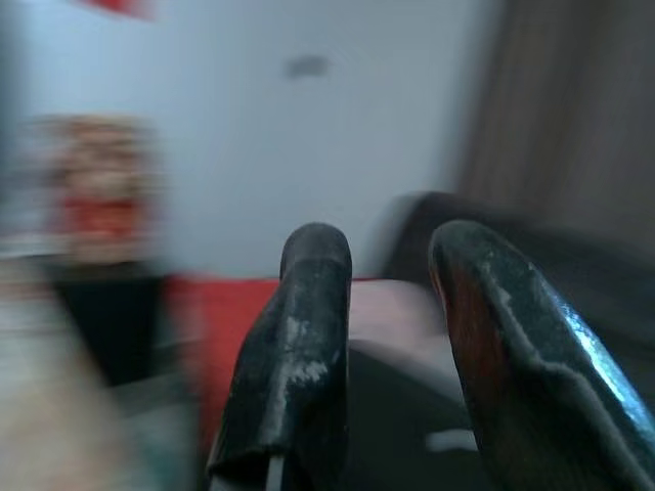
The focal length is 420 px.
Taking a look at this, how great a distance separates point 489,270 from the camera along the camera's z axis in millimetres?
72

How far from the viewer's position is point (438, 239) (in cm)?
9.8

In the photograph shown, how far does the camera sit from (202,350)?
0.819 metres
